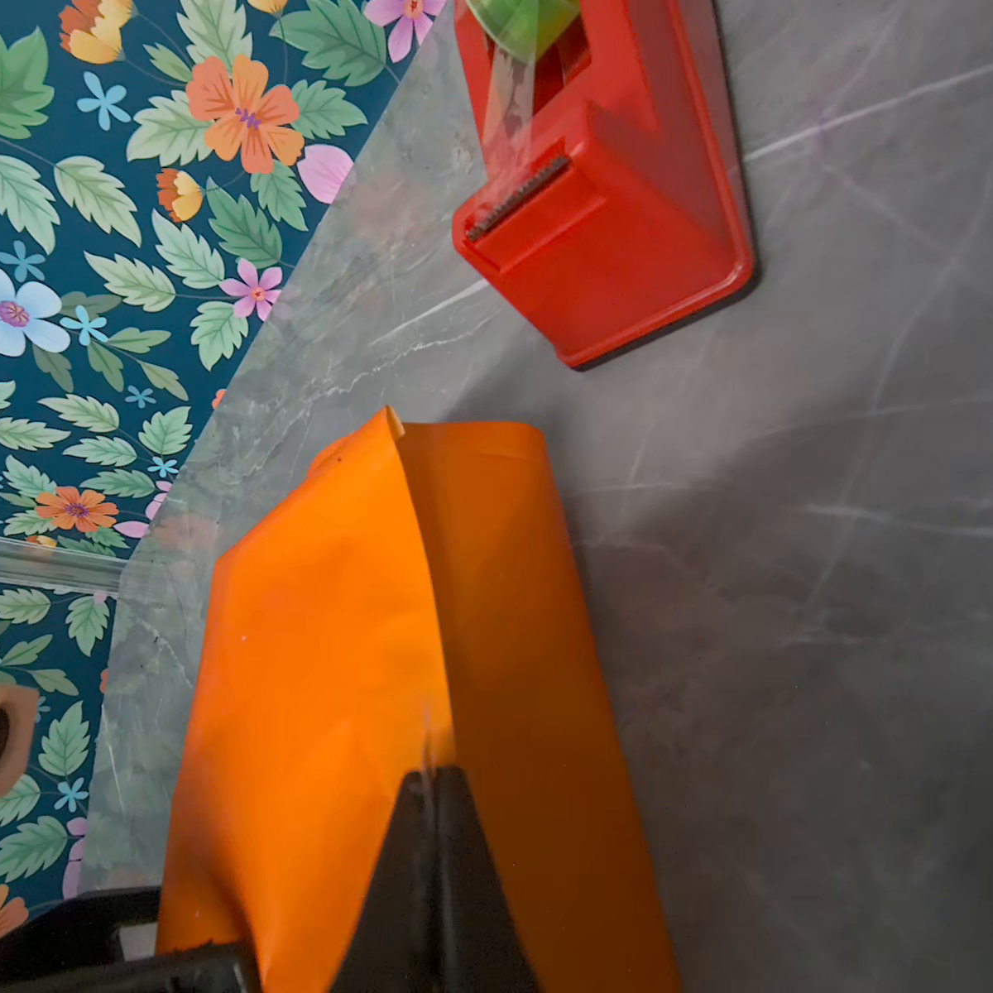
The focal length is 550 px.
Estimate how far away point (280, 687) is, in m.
0.136
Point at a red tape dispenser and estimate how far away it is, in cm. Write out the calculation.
Position in the image: (606, 229)
Opposite edges: (486, 183), (742, 183)
Apparent size = 742 − 486 = 256 px
Actual size ≈ 6.8 cm
Distance from the camera = focal length × actual size / apparent size = 550 × 6.8 / 256 = 14.6 cm
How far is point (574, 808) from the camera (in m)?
0.123
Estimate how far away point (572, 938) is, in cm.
11.0
